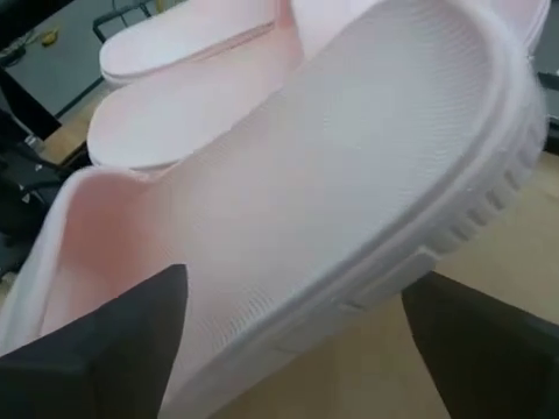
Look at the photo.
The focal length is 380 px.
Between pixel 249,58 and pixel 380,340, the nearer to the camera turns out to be pixel 249,58.
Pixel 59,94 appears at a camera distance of 236.5 cm.
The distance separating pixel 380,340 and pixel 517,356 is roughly 23.2 cm.
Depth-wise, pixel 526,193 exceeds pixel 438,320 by 22.5 cm.
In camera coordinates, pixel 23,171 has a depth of 47.1 cm.
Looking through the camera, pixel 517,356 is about 6.7 cm away.
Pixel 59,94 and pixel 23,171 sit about 229.0 cm from each other.
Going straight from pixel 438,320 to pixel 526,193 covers 28.1 cm.
